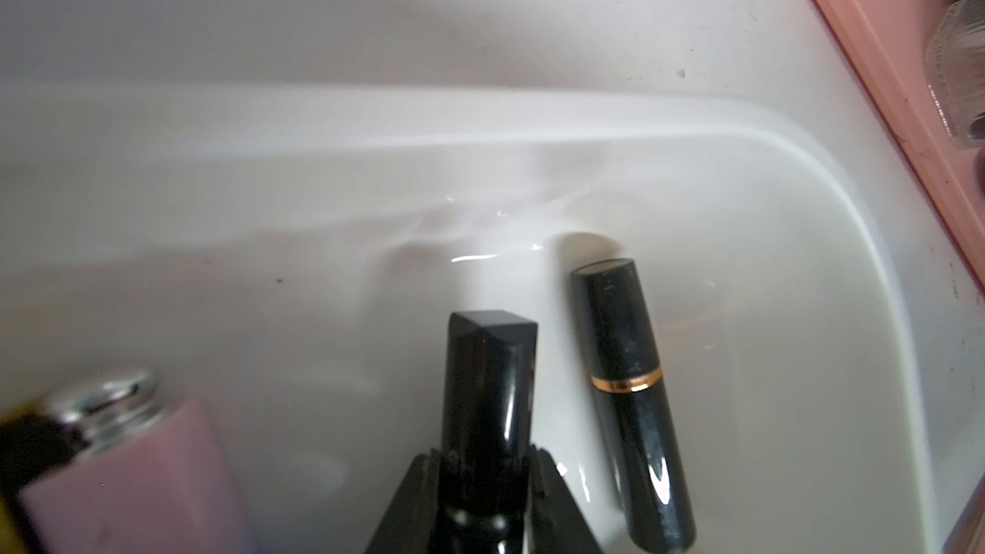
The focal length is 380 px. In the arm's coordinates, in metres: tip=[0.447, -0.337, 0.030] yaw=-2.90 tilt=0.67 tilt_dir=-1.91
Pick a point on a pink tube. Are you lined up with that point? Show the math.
Pink tube: at (143, 507)
Going straight down, the gripper lands at: (483, 466)
Gap right in the picture: about -0.065 m
Gap up in the picture: about 0.008 m (as if seen from straight overhead; perspective puts the point's pixel below the landing spot)
Picture right, in the arm's axes = (cos(yaw), sin(yaw)) = (cos(-2.90), sin(-2.90)) = (-0.971, -0.239)
Picture up, in the arm's axes = (-sin(yaw), cos(yaw)) = (0.239, -0.971)
Move = gap right * picture right + gap up * picture up = -0.065 * (-0.971, -0.239) + 0.008 * (0.239, -0.971) = (0.065, 0.008) m
Target = tip + move = (0.447, -0.337) + (0.065, 0.008) = (0.512, -0.329) m
Length of the move = sqrt(0.065^2 + 0.008^2) = 0.065 m
Lined up (within 0.02 m)? 0.065 >= 0.02, so no
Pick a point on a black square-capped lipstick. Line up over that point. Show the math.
Black square-capped lipstick: at (490, 378)
Going straight down, the gripper lands at: (483, 466)
Gap right in the picture: about -0.009 m
Gap up in the picture: about 0.026 m
Picture right, in the arm's axes = (cos(yaw), sin(yaw)) = (cos(-2.90), sin(-2.90)) = (-0.971, -0.239)
Picture up, in the arm's axes = (-sin(yaw), cos(yaw)) = (0.239, -0.971)
Move = gap right * picture right + gap up * picture up = -0.009 * (-0.971, -0.239) + 0.026 * (0.239, -0.971) = (0.015, -0.023) m
Target = tip + move = (0.447, -0.337) + (0.015, -0.023) = (0.462, -0.360) m
Length of the move = sqrt(0.015^2 + (-0.023)^2) = 0.027 m
Lined up to begin with (within 0.02 m)? 0.027 >= 0.02, so no
